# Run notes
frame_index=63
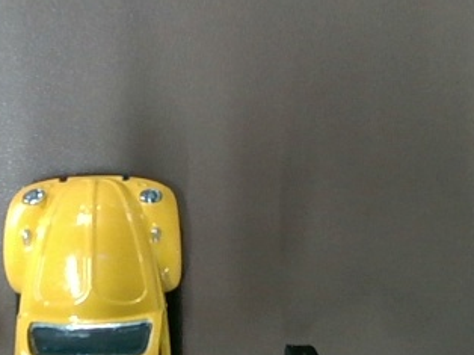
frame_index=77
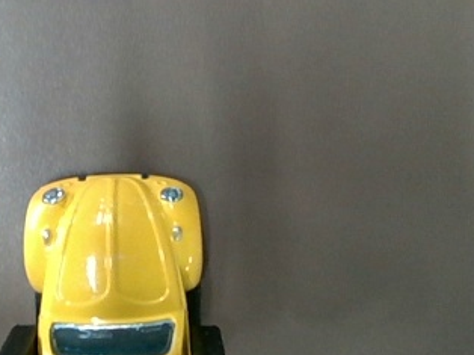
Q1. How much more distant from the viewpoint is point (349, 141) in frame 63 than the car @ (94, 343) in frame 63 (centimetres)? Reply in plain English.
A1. Depth difference is 4.4 centimetres.

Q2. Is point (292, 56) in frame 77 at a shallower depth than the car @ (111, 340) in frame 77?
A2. no

